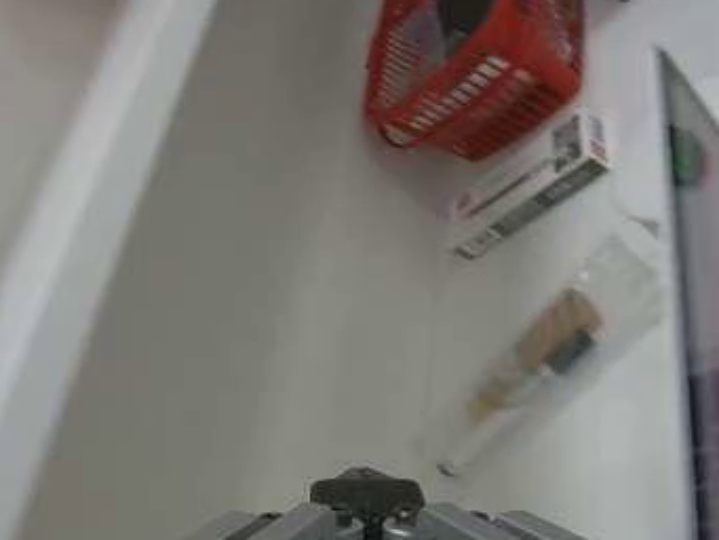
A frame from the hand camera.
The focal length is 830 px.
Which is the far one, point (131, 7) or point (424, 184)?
point (424, 184)
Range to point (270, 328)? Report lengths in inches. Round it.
24
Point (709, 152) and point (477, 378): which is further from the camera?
point (477, 378)
